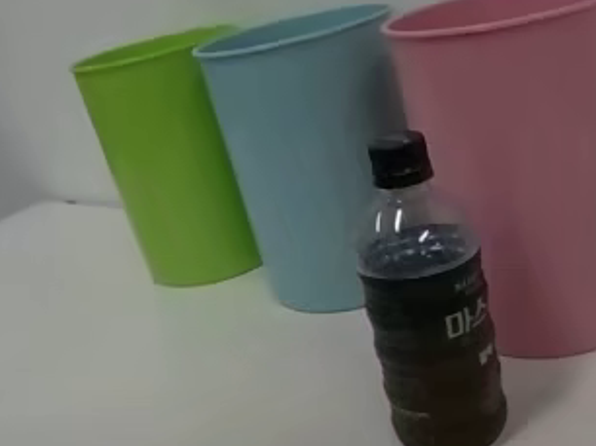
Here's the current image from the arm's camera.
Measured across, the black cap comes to 1.1 in.
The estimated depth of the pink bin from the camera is 17.4 in.
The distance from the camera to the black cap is 15.1 in.
